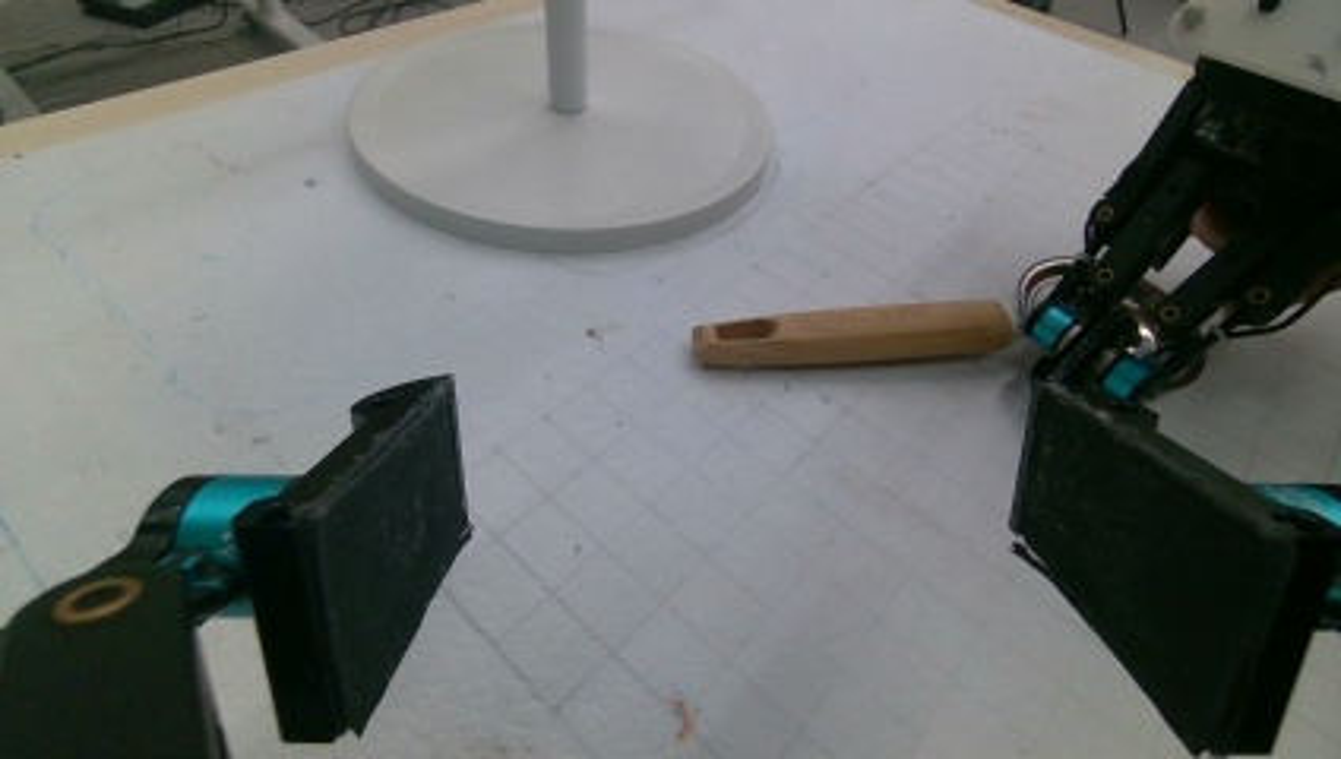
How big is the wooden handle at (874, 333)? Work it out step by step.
Physical span: about 12.2 cm
Edge pixels: (694, 347), (1012, 324)
Span in the image = sqrt((1012 - 694)^2 + (347 - 324)^2) = 319 px
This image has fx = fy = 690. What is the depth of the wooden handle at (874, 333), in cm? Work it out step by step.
Distance = focal length * physical span / span in the image = 690 * 12.2 / 319 = 26.4 cm
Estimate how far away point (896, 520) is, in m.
0.216
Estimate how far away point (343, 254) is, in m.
0.272
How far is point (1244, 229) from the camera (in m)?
0.220
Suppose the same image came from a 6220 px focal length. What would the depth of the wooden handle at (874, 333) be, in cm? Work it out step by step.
Distance = focal length * physical span / span in the image = 6220 * 12.2 / 319 = 237.9 cm
